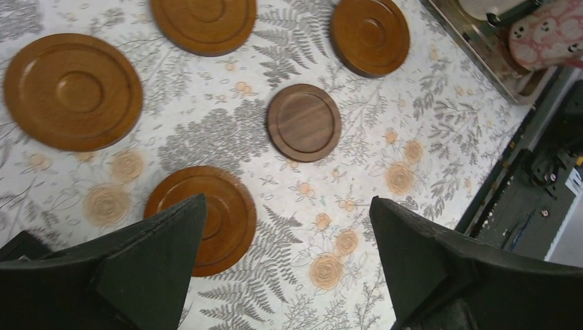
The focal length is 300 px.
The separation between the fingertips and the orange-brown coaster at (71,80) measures 258 mm.
